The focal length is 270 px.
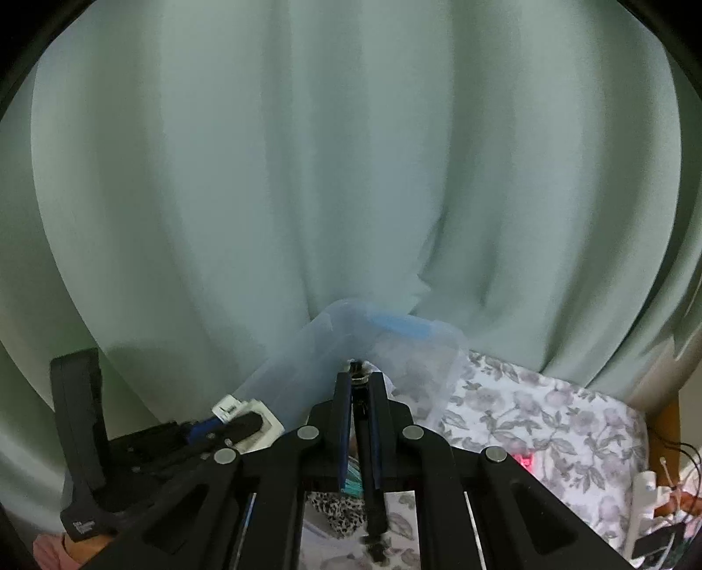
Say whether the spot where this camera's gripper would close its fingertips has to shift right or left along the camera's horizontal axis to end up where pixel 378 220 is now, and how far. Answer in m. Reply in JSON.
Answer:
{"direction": "right", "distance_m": 0.033}

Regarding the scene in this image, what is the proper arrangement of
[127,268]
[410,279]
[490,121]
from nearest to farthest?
1. [127,268]
2. [490,121]
3. [410,279]

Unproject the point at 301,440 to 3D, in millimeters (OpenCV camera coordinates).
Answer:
(-16, 39, 71)

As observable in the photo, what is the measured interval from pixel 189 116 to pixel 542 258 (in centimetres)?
46.5

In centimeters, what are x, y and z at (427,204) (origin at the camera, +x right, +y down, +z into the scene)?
(11.0, -16.1, 38.6)

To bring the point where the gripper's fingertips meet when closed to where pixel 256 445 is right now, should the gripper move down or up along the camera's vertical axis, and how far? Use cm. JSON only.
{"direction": "down", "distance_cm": 7.2}

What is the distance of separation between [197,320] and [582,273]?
536 millimetres

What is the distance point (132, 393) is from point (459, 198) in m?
0.469

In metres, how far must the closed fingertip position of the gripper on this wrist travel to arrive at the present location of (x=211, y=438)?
0.116

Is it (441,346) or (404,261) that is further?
(404,261)

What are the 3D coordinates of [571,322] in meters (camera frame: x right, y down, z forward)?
(0.349, 0.024, 0.332)

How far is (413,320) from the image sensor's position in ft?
1.185

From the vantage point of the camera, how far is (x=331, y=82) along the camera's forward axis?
0.261 meters

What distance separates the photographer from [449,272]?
444mm

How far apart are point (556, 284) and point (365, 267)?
31.7 cm

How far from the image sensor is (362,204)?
0.370 metres

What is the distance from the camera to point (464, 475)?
58 millimetres

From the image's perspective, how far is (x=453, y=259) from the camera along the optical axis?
0.417m

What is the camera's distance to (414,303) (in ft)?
1.797

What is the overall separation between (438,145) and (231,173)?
0.279m

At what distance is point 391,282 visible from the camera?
0.463 m

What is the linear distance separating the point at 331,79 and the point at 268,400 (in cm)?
42.8

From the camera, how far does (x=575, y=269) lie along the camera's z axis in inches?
12.19

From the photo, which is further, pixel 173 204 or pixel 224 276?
pixel 224 276

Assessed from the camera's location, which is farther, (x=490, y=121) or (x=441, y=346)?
(x=441, y=346)

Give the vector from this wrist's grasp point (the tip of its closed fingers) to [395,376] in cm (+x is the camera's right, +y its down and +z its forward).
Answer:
(7.1, 8.8, 35.0)

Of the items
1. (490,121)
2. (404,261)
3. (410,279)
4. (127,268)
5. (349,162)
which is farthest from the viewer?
(410,279)
